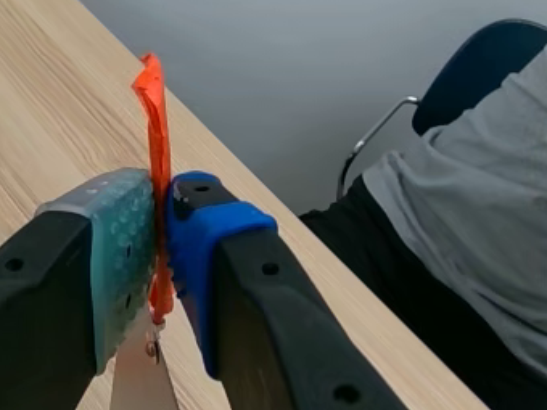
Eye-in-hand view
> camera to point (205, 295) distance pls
0.106 meters
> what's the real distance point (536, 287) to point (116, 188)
0.720 meters
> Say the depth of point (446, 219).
0.789 meters
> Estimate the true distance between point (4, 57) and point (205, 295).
0.618 meters
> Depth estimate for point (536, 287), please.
0.748 meters
